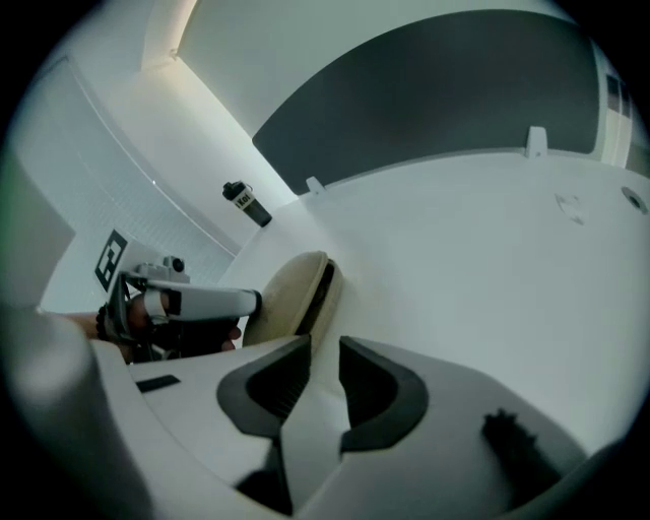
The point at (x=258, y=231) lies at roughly 0.591 m from the camera.
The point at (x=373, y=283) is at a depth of 0.179 m.
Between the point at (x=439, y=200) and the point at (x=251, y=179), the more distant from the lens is the point at (x=251, y=179).
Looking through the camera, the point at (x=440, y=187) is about 0.215 m away.
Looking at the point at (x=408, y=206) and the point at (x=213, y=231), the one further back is the point at (x=213, y=231).
